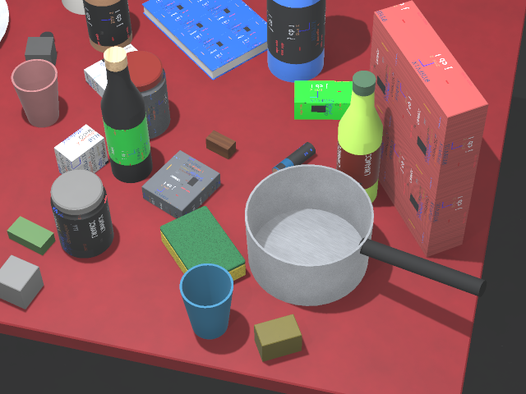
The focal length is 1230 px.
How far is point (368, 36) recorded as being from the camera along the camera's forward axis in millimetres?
1956

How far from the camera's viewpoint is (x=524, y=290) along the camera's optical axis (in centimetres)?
267.2

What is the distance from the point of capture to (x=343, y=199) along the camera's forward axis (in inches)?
66.59

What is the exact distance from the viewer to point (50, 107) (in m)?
1.815

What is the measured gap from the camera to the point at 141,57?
176.7 cm

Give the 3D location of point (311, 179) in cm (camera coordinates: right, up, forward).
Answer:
(6.6, 2.4, 168.6)

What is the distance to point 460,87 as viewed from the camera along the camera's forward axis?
1.491 meters

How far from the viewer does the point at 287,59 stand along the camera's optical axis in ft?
6.100

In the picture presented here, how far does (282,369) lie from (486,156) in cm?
46.8

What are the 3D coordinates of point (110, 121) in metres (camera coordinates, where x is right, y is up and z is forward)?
(-0.208, 0.104, 1.676)

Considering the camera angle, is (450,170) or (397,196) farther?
(397,196)

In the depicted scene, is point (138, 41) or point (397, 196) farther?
point (138, 41)

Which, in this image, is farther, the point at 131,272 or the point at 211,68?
the point at 211,68

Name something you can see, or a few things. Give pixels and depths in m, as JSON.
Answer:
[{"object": "sponge", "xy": [201, 243], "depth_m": 1.664}, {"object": "block", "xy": [20, 281], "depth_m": 1.615}]

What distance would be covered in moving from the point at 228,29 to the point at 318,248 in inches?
17.23

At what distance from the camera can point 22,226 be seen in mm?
1704

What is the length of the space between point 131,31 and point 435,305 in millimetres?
675

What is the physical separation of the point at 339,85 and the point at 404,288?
352mm
